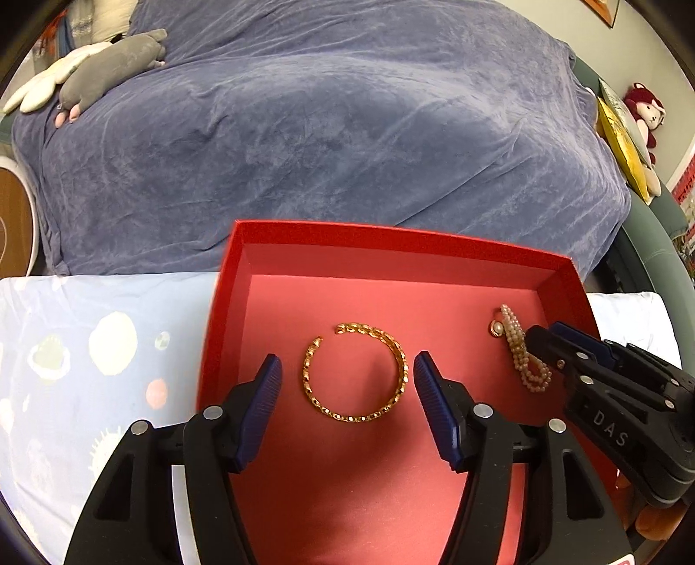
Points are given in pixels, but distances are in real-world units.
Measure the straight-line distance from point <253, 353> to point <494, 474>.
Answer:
Going straight from point <253, 353> to point <494, 474> covers 13.4 centimetres.
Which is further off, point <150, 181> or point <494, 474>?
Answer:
Ranking point <150, 181> and point <494, 474> by depth, the farther comes out as point <150, 181>.
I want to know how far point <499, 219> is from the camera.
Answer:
From the viewpoint of this photo, point <499, 219> is 61.5 centimetres away.
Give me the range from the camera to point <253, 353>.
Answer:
The depth of point <253, 353> is 14.6 centimetres.
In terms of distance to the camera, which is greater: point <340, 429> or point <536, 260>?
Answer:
Of point <340, 429> and point <536, 260>, the more distant from the viewpoint is point <536, 260>.
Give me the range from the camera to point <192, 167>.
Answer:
Point <192, 167> is at a depth of 49.4 centimetres.
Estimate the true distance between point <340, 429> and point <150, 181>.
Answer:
The segment joining point <340, 429> and point <150, 181> has a length of 69.6 centimetres.
